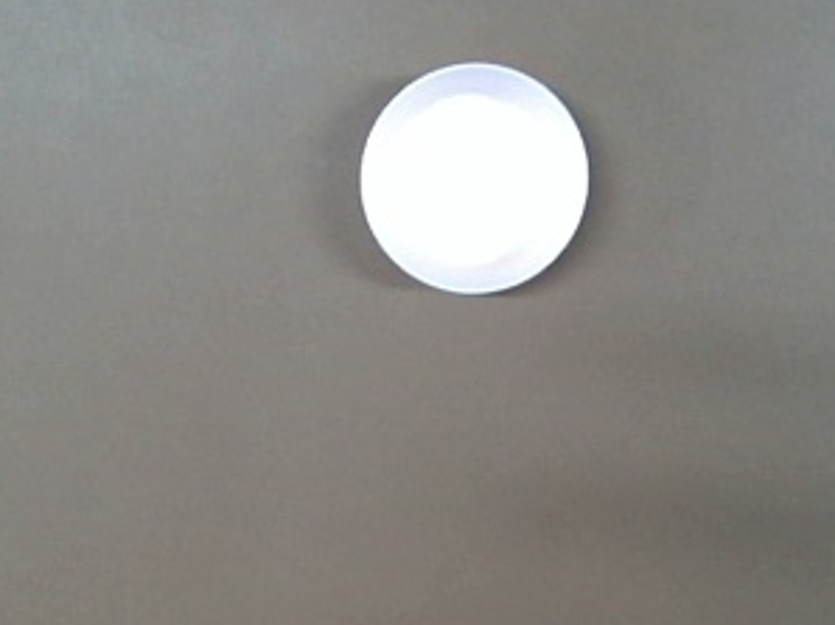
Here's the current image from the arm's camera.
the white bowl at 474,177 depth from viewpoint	61.1 centimetres
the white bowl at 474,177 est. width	12.3 centimetres
